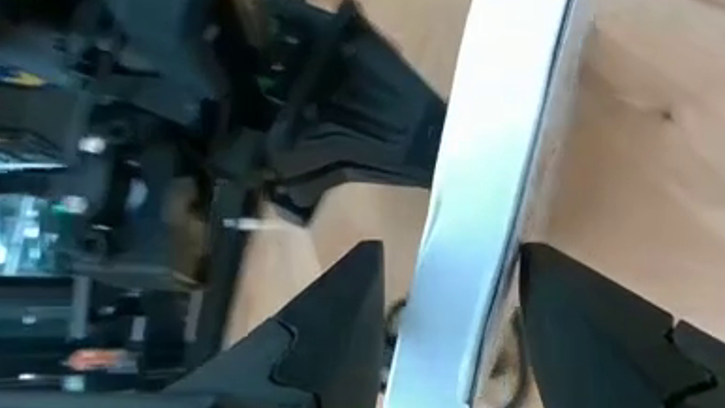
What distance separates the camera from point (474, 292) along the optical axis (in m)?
0.10

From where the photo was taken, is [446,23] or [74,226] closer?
[74,226]

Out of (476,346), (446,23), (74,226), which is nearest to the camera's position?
(476,346)

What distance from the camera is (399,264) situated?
0.29 meters

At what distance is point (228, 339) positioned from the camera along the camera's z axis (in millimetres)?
623

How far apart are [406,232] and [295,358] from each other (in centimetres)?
22.4

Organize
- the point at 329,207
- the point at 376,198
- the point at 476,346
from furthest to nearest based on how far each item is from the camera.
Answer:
the point at 329,207 → the point at 376,198 → the point at 476,346

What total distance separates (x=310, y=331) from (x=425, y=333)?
39 millimetres

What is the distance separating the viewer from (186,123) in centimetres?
19.7

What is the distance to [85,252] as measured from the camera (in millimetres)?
188

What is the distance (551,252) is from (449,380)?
0.03 meters

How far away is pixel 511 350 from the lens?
8.28 inches

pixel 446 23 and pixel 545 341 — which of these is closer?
pixel 545 341

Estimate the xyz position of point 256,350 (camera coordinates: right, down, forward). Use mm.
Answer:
(-11, 16, 68)

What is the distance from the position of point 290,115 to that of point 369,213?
147 mm

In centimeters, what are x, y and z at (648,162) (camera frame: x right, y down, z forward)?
(7.8, -1.1, 16.1)

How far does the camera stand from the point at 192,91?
0.544ft

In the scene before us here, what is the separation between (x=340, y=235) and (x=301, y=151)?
16.9 centimetres

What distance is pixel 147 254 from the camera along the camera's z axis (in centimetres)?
19.4

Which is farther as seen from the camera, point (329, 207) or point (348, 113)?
point (329, 207)

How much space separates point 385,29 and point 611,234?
193 mm

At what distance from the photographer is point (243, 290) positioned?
58.0 centimetres

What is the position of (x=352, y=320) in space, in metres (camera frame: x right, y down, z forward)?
(-0.001, 0.014, 0.075)
